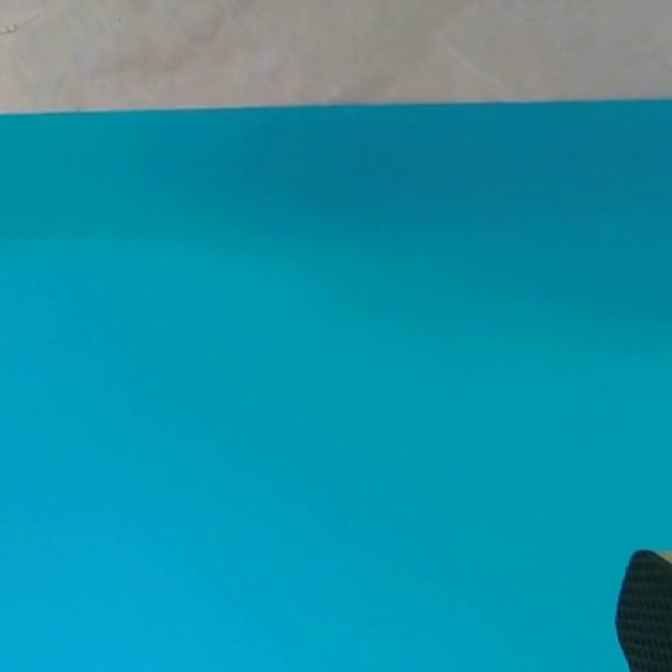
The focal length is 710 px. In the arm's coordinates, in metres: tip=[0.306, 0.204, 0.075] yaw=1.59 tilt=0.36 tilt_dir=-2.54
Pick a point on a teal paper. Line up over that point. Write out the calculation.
Teal paper: pixel (322, 403)
Spot straight below the gripper: (334, 439)
Offset right in the picture ≈ -0.003 m
Offset up in the picture ≈ 0.008 m
Picture right, in the arm's axes = (cos(yaw), sin(yaw)) = (cos(1.59), sin(1.59)) = (-0.019, 1.000)
Picture up, in the arm's axes = (-sin(yaw), cos(yaw)) = (-1.000, -0.019)
Move = offset right × picture right + offset up × picture up = -0.003 × (-0.019, 1.000) + 0.008 × (-1.000, -0.019) = (-0.008, -0.003) m
New position = tip + move = (0.306, 0.204) + (-0.008, -0.003) = (0.298, 0.201) m
Distance to move = √((-0.008)² + (-0.003)²) = 0.009 m
Lined up before moving (within 0.02 m)? 0.009 < 0.02, so yes
